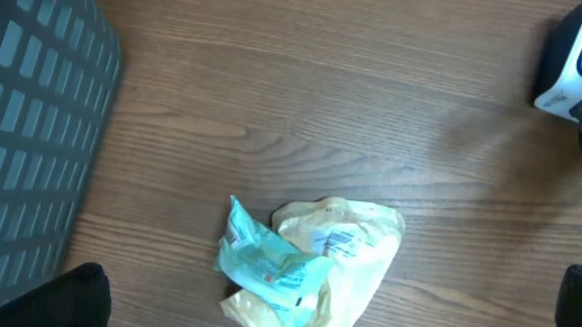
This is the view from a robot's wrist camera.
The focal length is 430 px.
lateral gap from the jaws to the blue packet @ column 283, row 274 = Left by 3.9 centimetres.
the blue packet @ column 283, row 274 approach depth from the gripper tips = 21.0 centimetres.
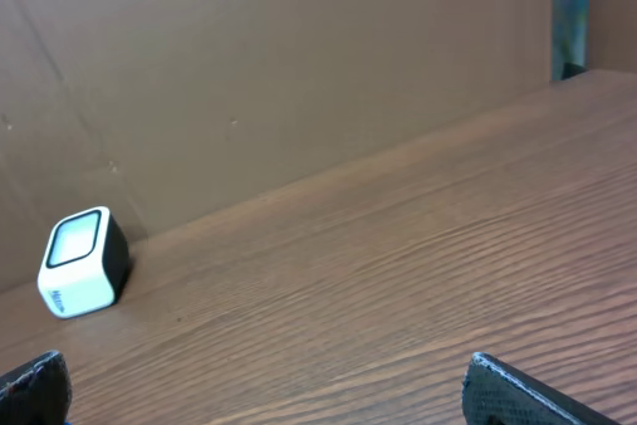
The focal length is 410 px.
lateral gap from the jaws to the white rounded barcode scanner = Left by 21.8 centimetres.
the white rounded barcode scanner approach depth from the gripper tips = 34.8 centimetres.
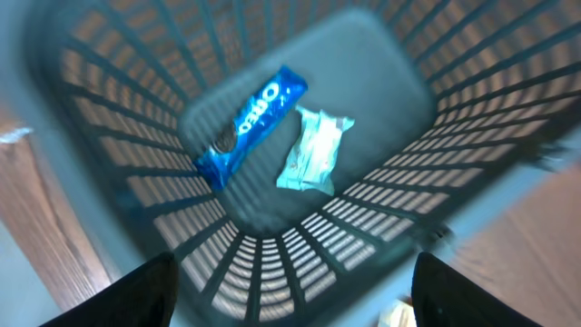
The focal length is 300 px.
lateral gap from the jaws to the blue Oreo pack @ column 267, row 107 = Left by 3.4 centimetres.
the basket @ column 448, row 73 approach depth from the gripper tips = 35.0 centimetres.
